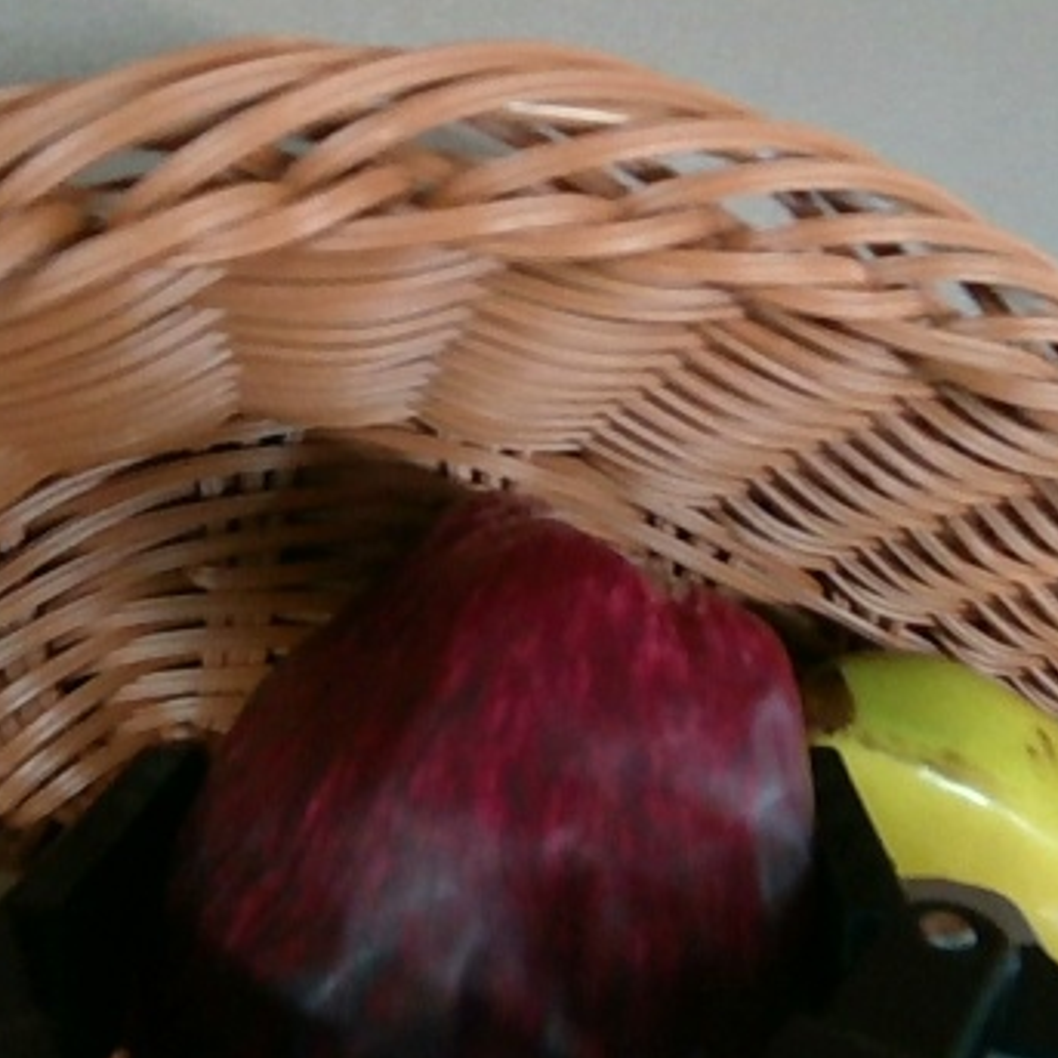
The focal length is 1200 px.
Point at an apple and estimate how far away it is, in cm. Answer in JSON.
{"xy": [507, 815], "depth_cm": 10.9}
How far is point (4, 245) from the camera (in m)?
0.086
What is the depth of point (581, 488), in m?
0.170
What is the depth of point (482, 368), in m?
0.133
